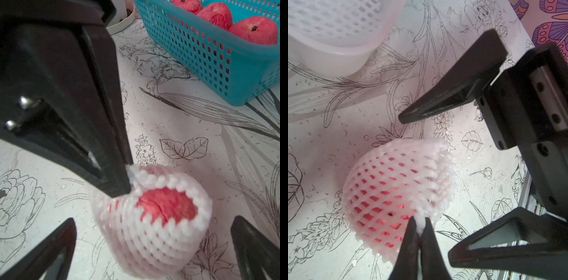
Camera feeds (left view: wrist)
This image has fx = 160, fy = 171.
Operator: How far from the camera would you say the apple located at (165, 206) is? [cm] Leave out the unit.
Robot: 8.3
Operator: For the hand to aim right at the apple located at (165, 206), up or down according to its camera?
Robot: up
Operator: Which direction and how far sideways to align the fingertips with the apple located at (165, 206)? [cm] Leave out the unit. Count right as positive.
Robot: 0.6
